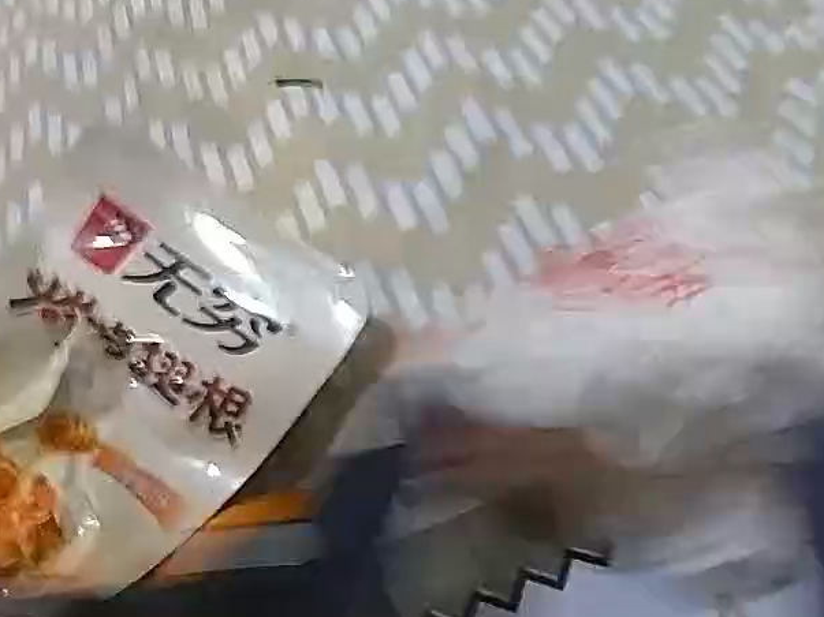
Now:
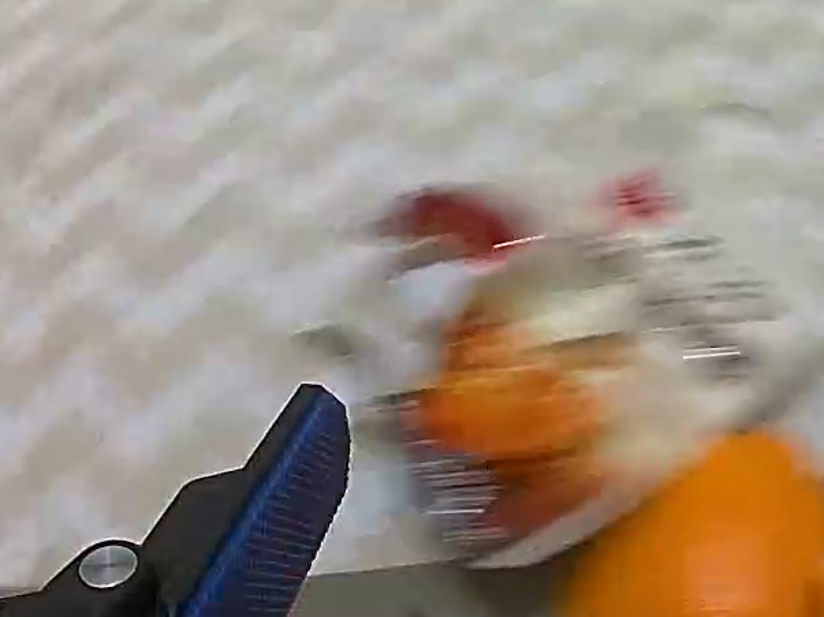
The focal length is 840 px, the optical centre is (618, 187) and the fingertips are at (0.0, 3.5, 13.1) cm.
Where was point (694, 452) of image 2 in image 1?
[178, 534]
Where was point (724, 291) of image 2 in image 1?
[198, 322]
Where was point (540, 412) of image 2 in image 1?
out of view
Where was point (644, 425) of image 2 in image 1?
[101, 517]
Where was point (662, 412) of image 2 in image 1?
[128, 494]
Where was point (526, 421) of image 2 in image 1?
out of view
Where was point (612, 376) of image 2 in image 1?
[59, 464]
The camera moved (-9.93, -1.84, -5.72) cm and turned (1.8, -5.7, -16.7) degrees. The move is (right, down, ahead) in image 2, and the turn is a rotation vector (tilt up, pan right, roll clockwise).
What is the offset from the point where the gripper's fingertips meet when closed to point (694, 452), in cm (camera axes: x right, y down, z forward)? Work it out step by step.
Same point in image 1: (178, 534)
Lens distortion: too large to triangulate
Depth by eye ≈ 18.8 cm
Right of the camera ≈ 1.8 cm
Down from the camera ≈ 6.2 cm
From the fingertips = (right, down, depth) - fingertips = (1.8, 6.2, 18.8) - (0.0, 3.5, 13.1) = (1.8, 2.7, 5.7) cm
If I closed now, would that point be between the fingertips? no
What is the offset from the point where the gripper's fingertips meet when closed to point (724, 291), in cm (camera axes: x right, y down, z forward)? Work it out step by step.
Same point in image 1: (198, 322)
Lens distortion: significant, but it mostly cancels in the depth
With the camera's turn undone = (198, 322) rotated by (-1.8, 5.7, 16.7) degrees = (272, 233)
Parallax in x = 272 - 724 = -452 px
Pixels from centre = 272 - 618 = -346 px
Depth = (focal length × move right - pixels from centre × move ahead) / parallax = (840 × (-9.93) - (-346) × (-5.72)) / (-452) = (-8341.2 - 1979.12) / (-452) = -10320.32 / (-452) = 22.8 cm
Right of the camera = (x - centre x) × depth / focal length = (724 - 618) × 22.8 / 840 = 2.9 cm
Down from the camera = (y - centre y) × depth / focal length = (291 - 187) × 22.8 / 840 = 2.8 cm
From the fingertips = (right, down, depth) - fingertips = (2.9, 2.8, 22.8) - (0.0, 3.5, 13.1) = (2.9, -0.7, 9.7) cm
If I closed now, would that point be between the fingertips? no
